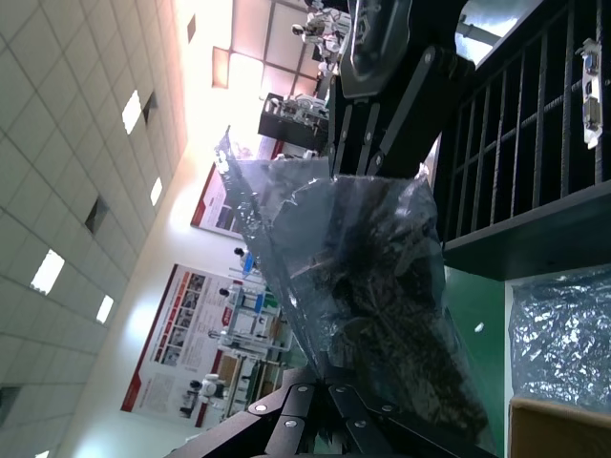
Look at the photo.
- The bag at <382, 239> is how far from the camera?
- 0.20 m
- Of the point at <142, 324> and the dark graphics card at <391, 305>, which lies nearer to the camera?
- the dark graphics card at <391, 305>
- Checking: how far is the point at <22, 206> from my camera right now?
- 3.36 m
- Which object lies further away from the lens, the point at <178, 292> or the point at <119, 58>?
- the point at <178, 292>
